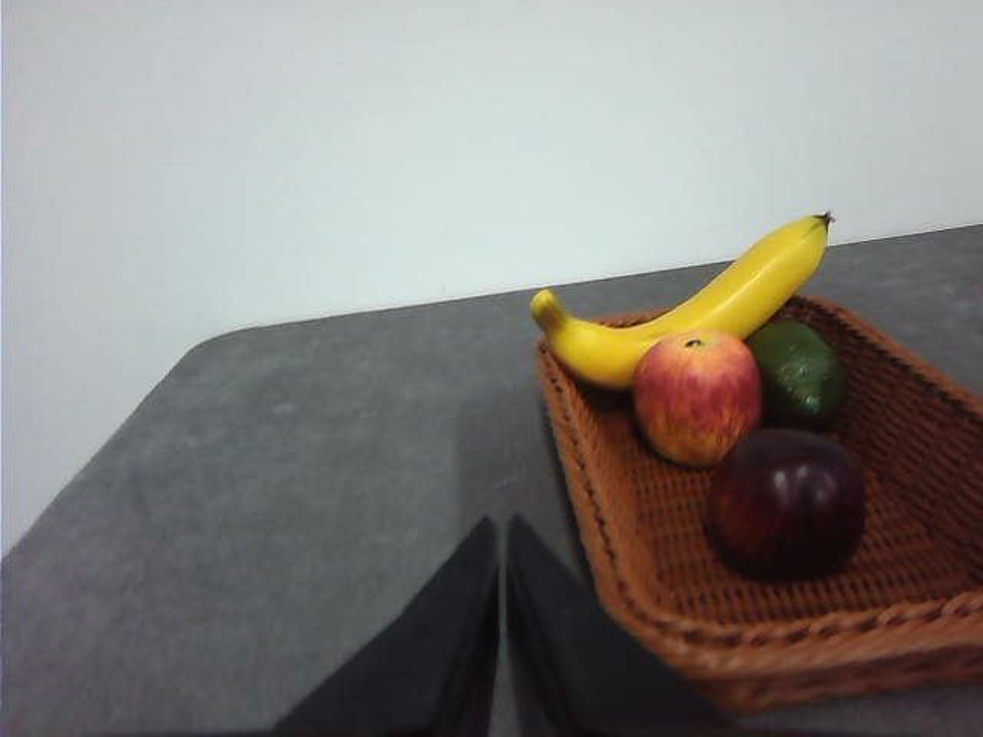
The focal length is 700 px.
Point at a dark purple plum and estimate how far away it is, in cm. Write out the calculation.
Position in the image: (784, 501)
Endpoints: (785, 429), (785, 579)
Apparent size = 579 − 429 = 150 px
Real size ≈ 6.4 cm
Depth = focal length × real size / apparent size = 700 × 6.4 / 150 = 29.9 cm
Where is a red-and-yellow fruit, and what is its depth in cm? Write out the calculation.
Position in the image: (699, 396)
Endpoints: (696, 332), (696, 467)
Apparent size = 467 − 332 = 135 px
Real size ≈ 7.4 cm
Depth = focal length × real size / apparent size = 700 × 7.4 / 135 = 38.4 cm
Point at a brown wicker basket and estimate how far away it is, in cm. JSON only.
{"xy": [922, 416], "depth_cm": 34.5}
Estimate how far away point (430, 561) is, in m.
0.362
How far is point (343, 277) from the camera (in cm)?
73.2
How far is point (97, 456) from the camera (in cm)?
51.6
